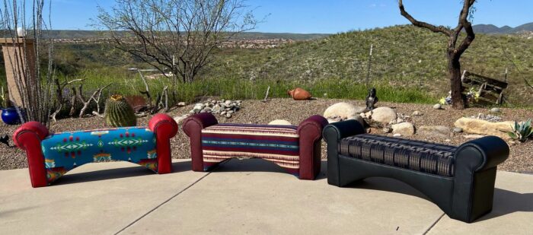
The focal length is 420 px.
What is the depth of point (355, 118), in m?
8.012
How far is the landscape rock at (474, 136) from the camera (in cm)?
723.0
